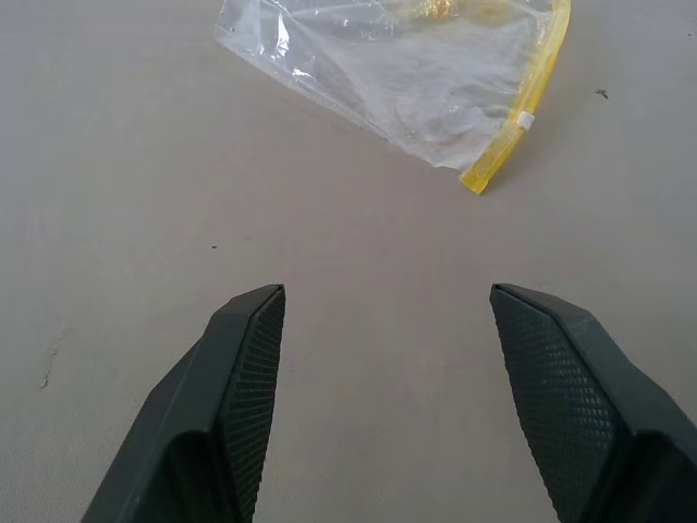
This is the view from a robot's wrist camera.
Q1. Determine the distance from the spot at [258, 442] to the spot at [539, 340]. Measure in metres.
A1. 0.054 m

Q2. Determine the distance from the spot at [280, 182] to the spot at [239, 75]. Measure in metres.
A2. 0.059 m

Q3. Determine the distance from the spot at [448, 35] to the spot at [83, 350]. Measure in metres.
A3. 0.199 m

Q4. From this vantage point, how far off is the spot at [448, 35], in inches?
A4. 8.0 in

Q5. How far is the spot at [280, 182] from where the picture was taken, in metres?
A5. 0.164 m

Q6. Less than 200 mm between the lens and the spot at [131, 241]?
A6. Yes

